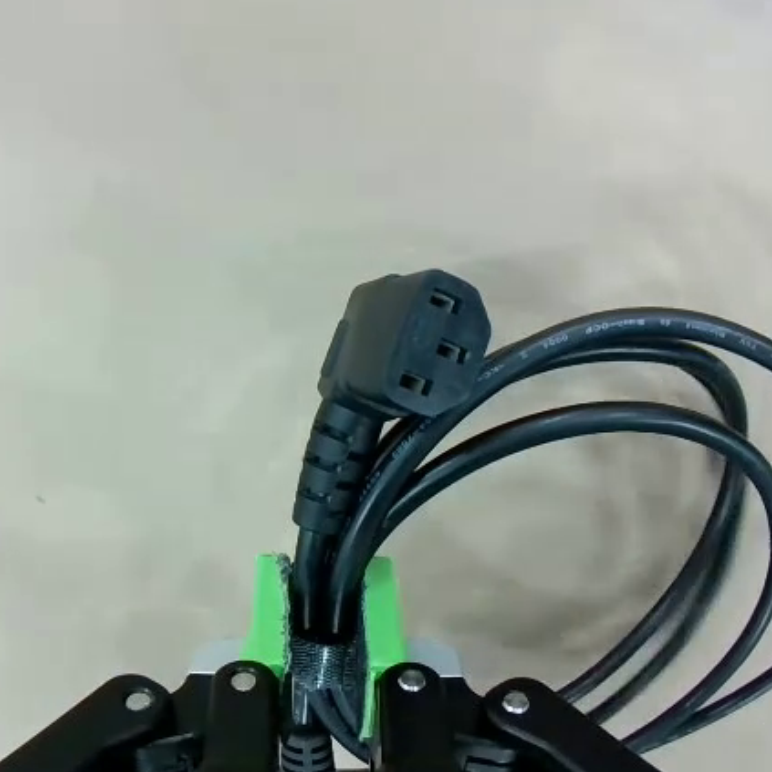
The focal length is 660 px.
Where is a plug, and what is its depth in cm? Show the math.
Location: (413, 334)
Edges: (381, 419), (438, 271)
Apparent size = √((438 - 381)² + (419 - 271)²) = 159 px
True size ≈ 2.8 cm
Depth = focal length · true size / apparent size = 660 · 2.8 / 159 = 11.6 cm
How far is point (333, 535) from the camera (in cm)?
13.0
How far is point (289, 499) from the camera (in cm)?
20.3
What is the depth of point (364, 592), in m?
0.13
